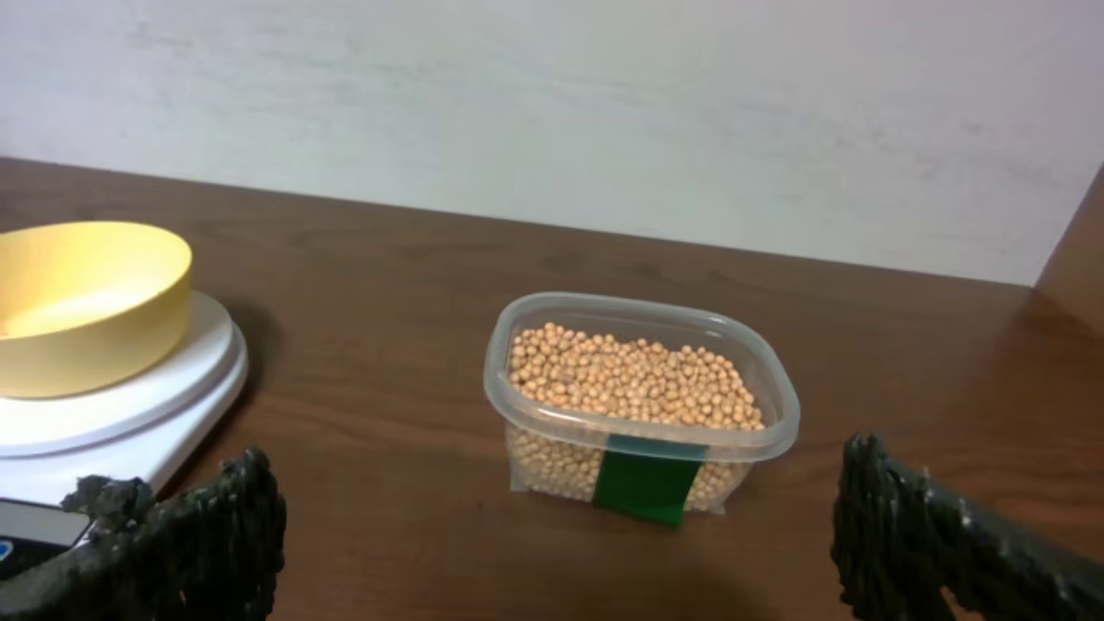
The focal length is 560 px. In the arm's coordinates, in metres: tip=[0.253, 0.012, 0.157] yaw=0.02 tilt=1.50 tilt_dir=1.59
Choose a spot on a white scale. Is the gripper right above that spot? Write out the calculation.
White scale: pixel (121, 432)
Going straight down, the gripper lands: below the picture
Error right in the picture ~ -0.195 m
Error up in the picture ~ 0.138 m
Picture right, in the arm's axes = (cos(yaw), sin(yaw)) = (cos(0.02), sin(0.02)) = (1.000, 0.020)
Picture up, in the arm's axes = (-sin(yaw), cos(yaw)) = (-0.020, 1.000)
Move = error right * picture right + error up * picture up = -0.195 * (1.000, 0.020) + 0.138 * (-0.020, 1.000) = (-0.198, 0.134) m
Target = tip + move = (0.253, 0.012) + (-0.198, 0.134) = (0.055, 0.146) m
Length of the move = sqrt((-0.198)**2 + 0.134**2) = 0.239 m
Lined up (within 0.02 m)? 0.239 >= 0.02, so no
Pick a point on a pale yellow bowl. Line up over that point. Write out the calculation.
Pale yellow bowl: pixel (94, 275)
Going straight down, the gripper lands: below the picture
Error right in the picture ~ -0.259 m
Error up in the picture ~ 0.224 m
Picture right, in the arm's axes = (cos(yaw), sin(yaw)) = (cos(0.02), sin(0.02)) = (1.000, 0.020)
Picture up, in the arm's axes = (-sin(yaw), cos(yaw)) = (-0.020, 1.000)
Move = error right * picture right + error up * picture up = -0.259 * (1.000, 0.020) + 0.224 * (-0.020, 1.000) = (-0.263, 0.219) m
Target = tip + move = (0.253, 0.012) + (-0.263, 0.219) = (-0.010, 0.231) m
Length of the move = sqrt((-0.263)**2 + 0.219**2) = 0.342 m
Already lined up (within 0.02 m)? 0.342 >= 0.02, so no
